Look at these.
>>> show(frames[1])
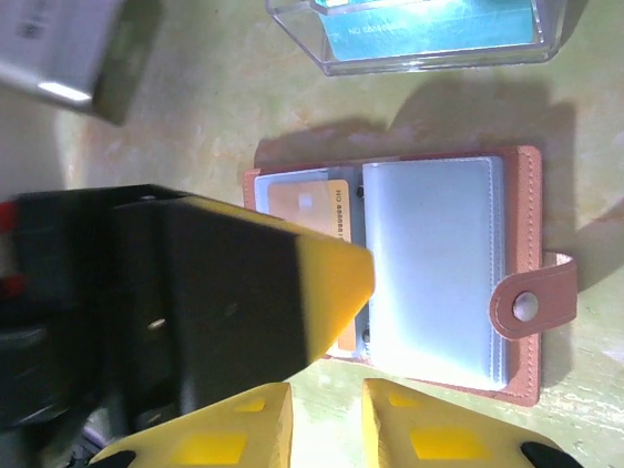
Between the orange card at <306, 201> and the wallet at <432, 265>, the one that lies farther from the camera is the orange card.
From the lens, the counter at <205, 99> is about 27.6 centimetres away.
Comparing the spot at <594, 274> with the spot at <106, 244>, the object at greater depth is the spot at <594, 274>.
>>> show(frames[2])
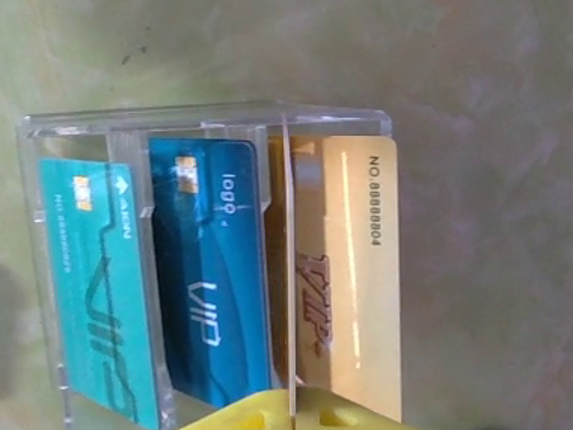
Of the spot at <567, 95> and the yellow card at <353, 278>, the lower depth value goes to the yellow card at <353, 278>.
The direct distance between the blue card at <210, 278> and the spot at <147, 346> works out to 2.9 centimetres.
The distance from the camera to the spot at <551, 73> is 22.0 centimetres.
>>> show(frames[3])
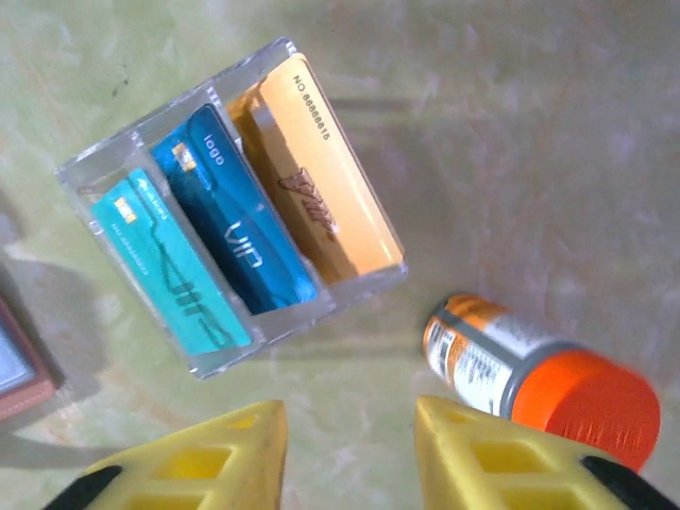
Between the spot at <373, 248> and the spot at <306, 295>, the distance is 3.5 centimetres.
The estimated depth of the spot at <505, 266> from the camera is 25.1 centimetres.
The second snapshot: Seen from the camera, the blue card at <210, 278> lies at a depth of 17.8 centimetres.
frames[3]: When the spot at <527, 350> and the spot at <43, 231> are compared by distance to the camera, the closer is the spot at <527, 350>.
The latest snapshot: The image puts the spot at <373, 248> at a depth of 16.5 centimetres.
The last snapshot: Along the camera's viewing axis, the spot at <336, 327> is 23.5 centimetres out.
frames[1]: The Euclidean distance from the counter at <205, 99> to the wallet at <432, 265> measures 18.2 centimetres.
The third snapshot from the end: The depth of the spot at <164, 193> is 13.5 centimetres.
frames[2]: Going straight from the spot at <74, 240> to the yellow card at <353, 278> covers 9.2 centimetres.
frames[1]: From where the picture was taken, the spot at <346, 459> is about 24.1 centimetres away.
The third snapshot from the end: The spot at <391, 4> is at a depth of 16.5 centimetres.
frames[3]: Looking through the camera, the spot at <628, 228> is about 26.5 centimetres away.
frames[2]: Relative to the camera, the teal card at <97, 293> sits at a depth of 19.1 centimetres.
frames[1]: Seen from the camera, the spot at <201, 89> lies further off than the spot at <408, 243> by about 9.1 centimetres.
